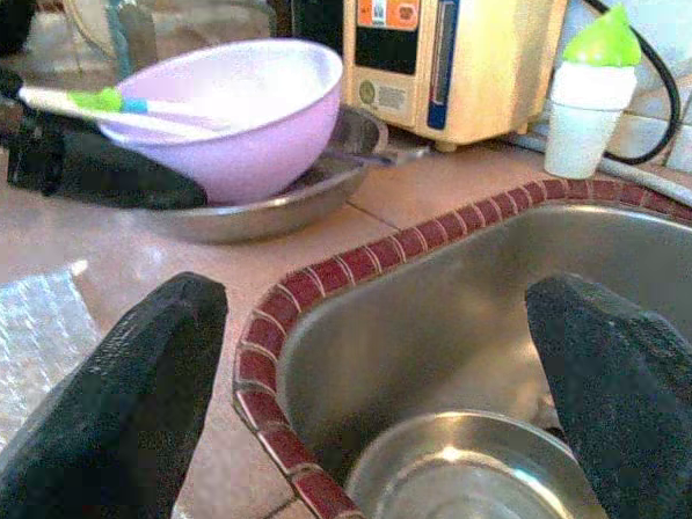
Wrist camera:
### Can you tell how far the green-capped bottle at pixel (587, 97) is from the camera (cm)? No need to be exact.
Roughly 33 centimetres from the viewpoint.

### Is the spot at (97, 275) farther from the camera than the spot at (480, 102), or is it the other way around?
The spot at (480, 102) is the farther one.

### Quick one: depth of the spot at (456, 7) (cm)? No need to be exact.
About 32 centimetres from the camera.

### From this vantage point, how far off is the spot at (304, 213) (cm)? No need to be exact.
25 centimetres or so.

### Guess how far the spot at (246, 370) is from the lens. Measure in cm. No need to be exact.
Depth: 18 centimetres.

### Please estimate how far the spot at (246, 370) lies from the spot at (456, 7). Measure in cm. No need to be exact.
Best guess: 28 centimetres.

